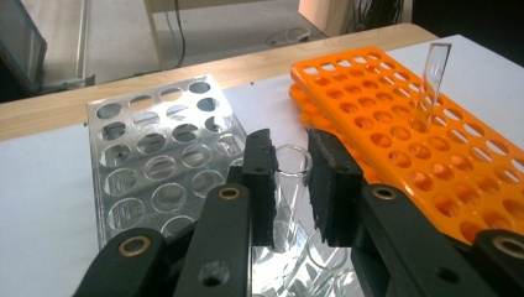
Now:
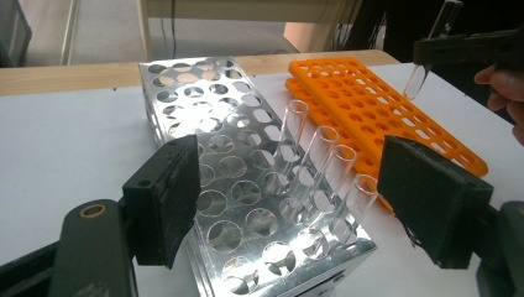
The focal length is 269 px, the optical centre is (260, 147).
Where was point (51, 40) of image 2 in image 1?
[66, 48]
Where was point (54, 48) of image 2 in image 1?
[70, 57]
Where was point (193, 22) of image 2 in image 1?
[202, 10]
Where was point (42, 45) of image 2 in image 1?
[58, 54]
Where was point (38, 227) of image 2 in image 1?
out of view
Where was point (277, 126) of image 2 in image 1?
hidden
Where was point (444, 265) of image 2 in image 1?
on the gripper
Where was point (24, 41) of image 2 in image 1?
[39, 54]
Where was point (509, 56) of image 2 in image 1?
out of view
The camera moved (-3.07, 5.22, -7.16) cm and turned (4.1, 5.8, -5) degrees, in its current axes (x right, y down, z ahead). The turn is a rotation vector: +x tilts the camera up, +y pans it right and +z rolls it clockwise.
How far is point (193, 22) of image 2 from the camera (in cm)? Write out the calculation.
Match in image 1: (202, 10)
Lens distortion: small
Without the rotation = (202, 10) rotated by (-4.1, -5.8, 5) degrees = (187, 25)
Shift in x = 187 - 193 = -6 px, too small to triangulate
Estimated depth ≈ 226.7 cm
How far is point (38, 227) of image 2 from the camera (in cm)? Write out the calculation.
Match in image 1: out of view, so can't triangulate
Estimated depth ≈ 20.7 cm
